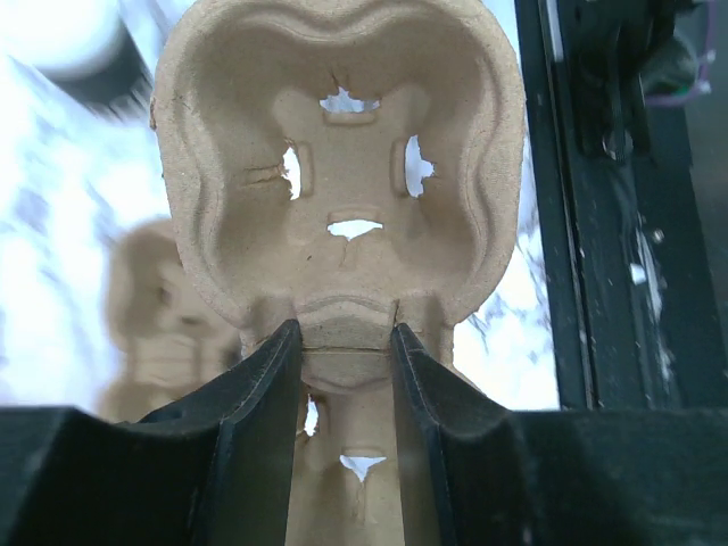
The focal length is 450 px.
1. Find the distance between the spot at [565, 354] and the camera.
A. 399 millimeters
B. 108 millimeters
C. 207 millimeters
A.
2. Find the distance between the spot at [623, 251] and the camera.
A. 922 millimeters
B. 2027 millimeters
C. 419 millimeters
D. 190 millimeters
C.
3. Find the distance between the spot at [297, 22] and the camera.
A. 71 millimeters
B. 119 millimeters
B.
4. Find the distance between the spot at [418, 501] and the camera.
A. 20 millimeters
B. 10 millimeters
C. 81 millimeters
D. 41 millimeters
C.
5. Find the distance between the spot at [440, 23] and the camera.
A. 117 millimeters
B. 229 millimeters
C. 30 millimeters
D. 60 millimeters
A.
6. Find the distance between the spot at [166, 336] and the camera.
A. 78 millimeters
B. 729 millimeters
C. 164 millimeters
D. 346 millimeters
D.
